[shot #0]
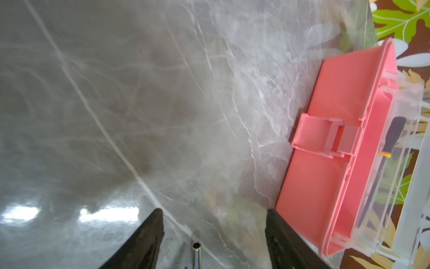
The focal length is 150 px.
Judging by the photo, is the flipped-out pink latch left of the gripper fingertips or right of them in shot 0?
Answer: Right
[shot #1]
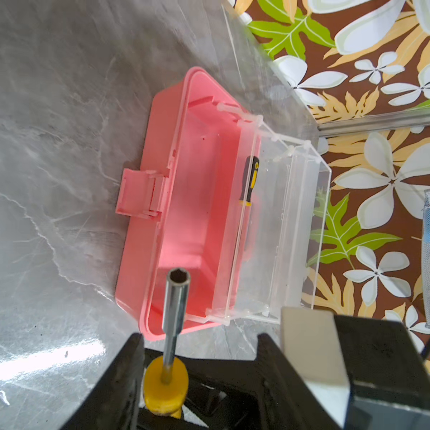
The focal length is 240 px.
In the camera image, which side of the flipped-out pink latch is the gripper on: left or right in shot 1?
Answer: Right
